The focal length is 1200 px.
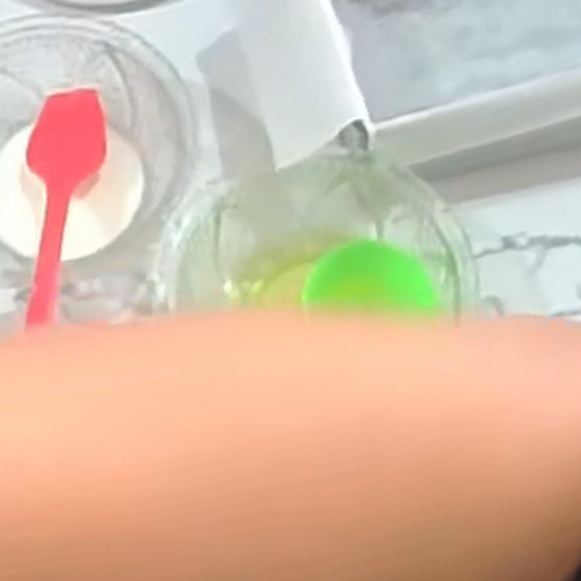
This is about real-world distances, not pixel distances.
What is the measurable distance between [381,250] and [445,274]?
2.8cm

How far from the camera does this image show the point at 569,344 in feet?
0.749

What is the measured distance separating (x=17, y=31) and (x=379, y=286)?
0.190 m

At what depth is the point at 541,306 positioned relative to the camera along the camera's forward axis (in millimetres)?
510

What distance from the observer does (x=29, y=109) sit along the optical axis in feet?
1.752

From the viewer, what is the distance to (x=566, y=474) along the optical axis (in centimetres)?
20.7

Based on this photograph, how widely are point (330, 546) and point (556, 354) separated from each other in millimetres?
56

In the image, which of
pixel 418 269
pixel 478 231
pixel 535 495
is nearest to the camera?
pixel 535 495

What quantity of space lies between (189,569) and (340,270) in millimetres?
278

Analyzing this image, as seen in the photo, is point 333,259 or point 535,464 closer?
point 535,464

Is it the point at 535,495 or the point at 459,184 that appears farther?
the point at 459,184

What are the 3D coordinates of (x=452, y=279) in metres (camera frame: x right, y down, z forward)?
(0.064, -0.004, 0.473)

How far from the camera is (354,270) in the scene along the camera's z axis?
476 millimetres

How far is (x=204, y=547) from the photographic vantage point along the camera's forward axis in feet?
0.679

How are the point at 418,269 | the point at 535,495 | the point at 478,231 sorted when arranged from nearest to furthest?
1. the point at 535,495
2. the point at 418,269
3. the point at 478,231

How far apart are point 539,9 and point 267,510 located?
40.1 cm

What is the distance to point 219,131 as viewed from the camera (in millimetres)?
551

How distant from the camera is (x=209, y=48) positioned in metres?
0.552

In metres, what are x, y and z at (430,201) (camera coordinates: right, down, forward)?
(0.056, -0.036, 0.477)

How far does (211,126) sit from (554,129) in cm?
15.6

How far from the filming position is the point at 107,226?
1.702 feet

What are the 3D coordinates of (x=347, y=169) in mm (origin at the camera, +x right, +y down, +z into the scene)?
(24, -51, 500)

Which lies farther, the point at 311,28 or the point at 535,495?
the point at 311,28
